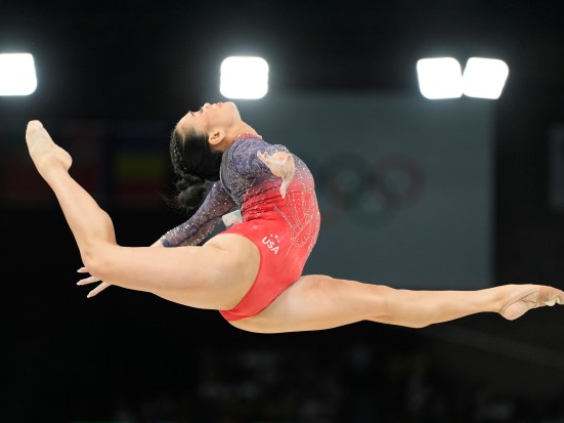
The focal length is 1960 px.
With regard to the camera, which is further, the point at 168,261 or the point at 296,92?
the point at 296,92

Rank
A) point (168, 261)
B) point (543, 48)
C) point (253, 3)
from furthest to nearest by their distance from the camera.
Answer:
point (543, 48) > point (253, 3) > point (168, 261)

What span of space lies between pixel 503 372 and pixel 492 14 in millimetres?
5084

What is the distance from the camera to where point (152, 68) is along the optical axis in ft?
51.2

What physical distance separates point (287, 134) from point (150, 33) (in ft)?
5.35

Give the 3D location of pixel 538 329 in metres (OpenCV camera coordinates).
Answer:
(2.34, 1.07, 17.92)

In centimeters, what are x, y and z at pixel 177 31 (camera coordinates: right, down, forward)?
(-76, -131, 1425)

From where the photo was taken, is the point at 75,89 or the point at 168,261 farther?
the point at 75,89

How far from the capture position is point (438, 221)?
1582 centimetres

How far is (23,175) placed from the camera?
15919 millimetres

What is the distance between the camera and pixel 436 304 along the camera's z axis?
6983 millimetres

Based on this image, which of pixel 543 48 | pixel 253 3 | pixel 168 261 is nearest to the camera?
pixel 168 261

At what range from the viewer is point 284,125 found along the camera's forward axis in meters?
15.5

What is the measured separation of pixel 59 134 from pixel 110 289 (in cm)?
289

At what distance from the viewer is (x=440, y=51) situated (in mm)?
13795

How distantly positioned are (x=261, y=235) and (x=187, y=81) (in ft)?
30.6

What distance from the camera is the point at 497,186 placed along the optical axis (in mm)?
17119

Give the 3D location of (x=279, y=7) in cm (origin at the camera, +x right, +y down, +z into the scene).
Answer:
(-1, -146, 1412)

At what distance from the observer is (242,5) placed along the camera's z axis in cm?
1393

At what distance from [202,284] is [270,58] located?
25.6 feet

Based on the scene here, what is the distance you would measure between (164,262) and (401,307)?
3.24 feet

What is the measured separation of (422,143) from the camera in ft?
51.5
